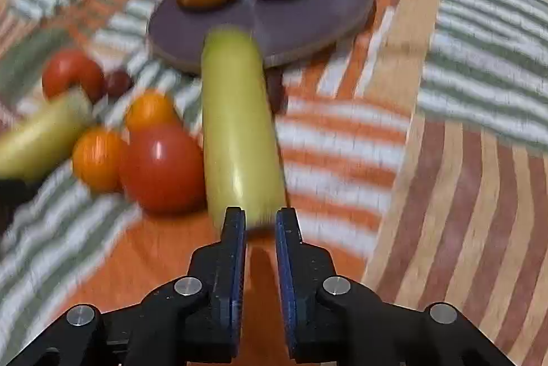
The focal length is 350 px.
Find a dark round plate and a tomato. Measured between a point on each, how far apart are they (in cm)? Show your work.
Dark round plate: pixel (292, 28), depth ≈ 24.9 cm
Tomato: pixel (161, 170), depth ≈ 15.3 cm
Gap across the image ≈ 11.8 cm
Depth gap = 24.9 − 15.3 = 9.6 cm
Total distance = √(gap across the image² + depth gap²) = √(11.8² + 9.6²) = 15.2 cm
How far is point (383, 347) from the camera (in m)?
0.06
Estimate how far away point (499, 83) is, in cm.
19.6
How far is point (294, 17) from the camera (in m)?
0.26
